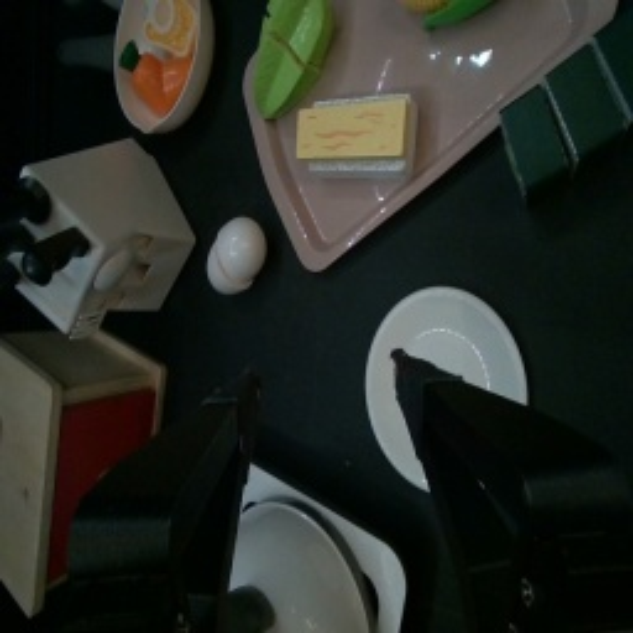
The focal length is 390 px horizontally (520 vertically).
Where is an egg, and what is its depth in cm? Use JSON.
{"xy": [238, 253], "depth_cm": 30.1}
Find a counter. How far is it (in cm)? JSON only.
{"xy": [297, 335], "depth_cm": 32.2}
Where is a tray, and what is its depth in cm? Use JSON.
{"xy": [471, 112], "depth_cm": 26.7}
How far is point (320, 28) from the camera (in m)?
0.28
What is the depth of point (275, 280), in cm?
33.1
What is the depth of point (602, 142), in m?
0.21
